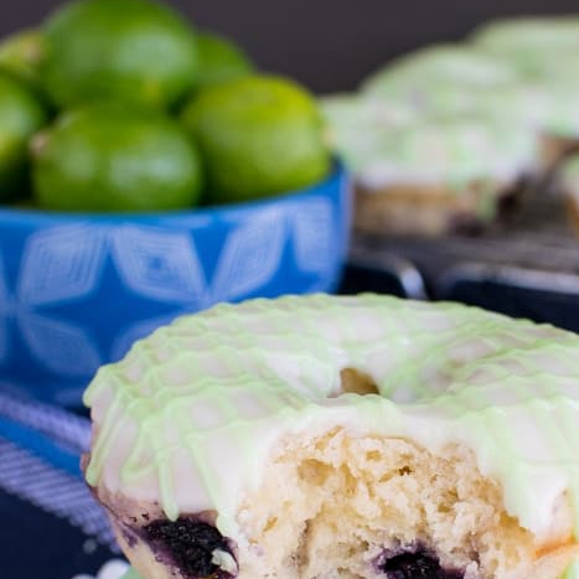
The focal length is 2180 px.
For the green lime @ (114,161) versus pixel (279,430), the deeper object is the green lime @ (114,161).
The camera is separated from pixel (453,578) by 32.7cm.
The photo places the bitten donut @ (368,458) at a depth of 32.4cm.
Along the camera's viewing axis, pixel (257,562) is 31.9cm out.
